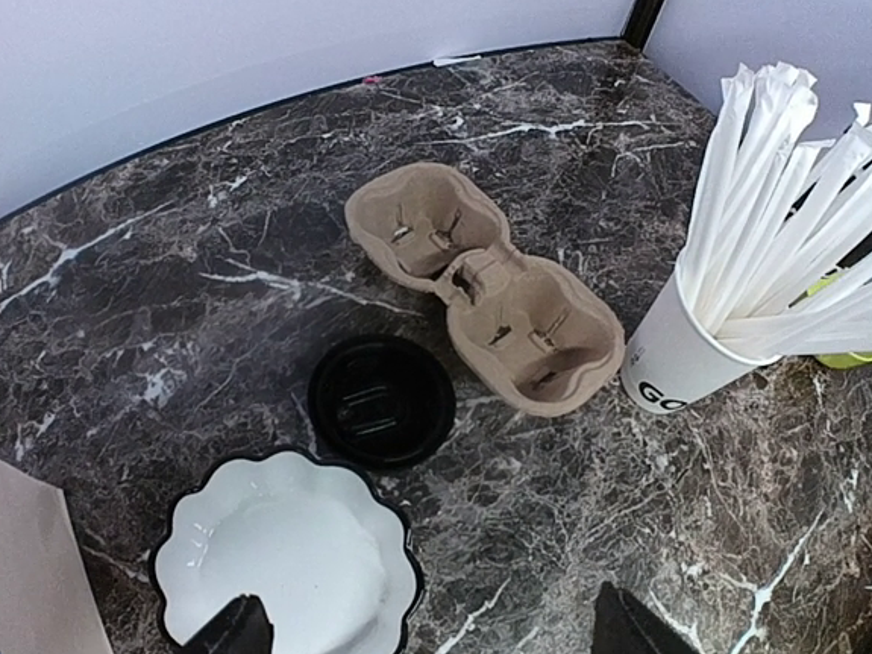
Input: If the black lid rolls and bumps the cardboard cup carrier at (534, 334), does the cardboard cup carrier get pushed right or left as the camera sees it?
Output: right
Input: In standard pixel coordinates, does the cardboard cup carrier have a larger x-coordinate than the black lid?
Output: yes
